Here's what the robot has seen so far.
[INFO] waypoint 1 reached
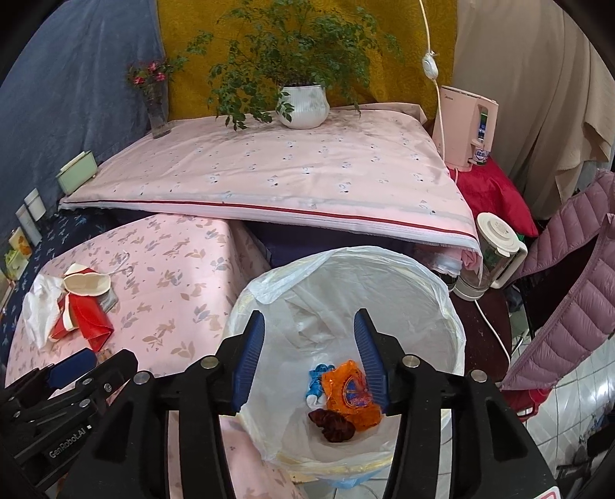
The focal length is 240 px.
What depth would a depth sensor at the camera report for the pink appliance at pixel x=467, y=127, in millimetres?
470mm, roughly.
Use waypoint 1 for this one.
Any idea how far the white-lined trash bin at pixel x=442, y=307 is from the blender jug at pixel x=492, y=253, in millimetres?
Around 364mm.
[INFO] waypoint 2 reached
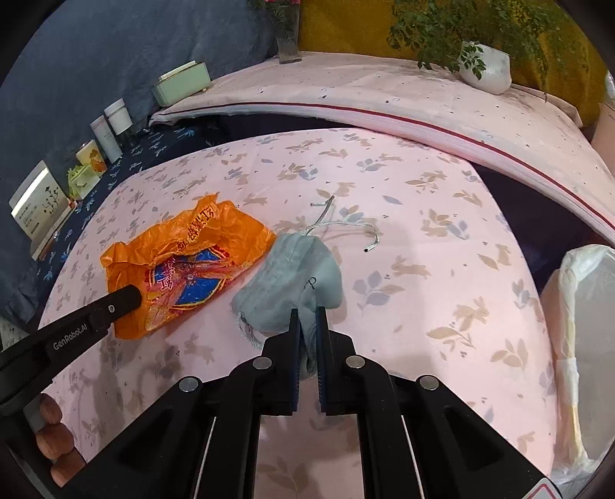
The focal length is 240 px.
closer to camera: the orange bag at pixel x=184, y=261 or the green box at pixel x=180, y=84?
The orange bag, by the look of it.
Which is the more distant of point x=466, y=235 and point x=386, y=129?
That would be point x=386, y=129.
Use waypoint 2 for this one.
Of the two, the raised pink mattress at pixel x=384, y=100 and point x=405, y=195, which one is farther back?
The raised pink mattress at pixel x=384, y=100 is further.
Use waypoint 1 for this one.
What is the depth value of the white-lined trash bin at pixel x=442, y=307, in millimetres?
The white-lined trash bin at pixel x=442, y=307 sits about 229mm away.
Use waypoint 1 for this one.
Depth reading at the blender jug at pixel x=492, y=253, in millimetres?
442mm, roughly.
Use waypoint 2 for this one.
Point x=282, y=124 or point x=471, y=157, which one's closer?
It looks like point x=471, y=157 is nearer.
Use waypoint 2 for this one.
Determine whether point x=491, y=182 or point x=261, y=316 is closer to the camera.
Point x=261, y=316, I think.
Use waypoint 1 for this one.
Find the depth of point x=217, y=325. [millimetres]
Estimated at 252mm.
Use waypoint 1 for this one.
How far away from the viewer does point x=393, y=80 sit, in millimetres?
It's roughly 625mm from the lens.
